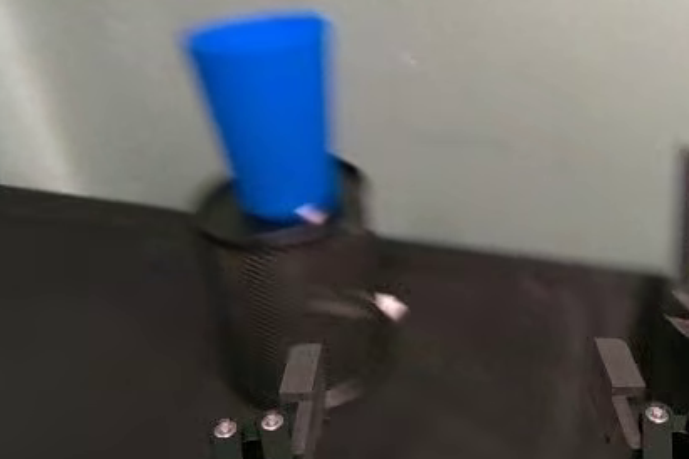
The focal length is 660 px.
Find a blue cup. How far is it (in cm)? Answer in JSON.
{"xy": [260, 64], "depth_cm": 26.0}
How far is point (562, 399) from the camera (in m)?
0.309
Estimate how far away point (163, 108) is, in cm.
88.2
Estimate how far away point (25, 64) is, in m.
0.961
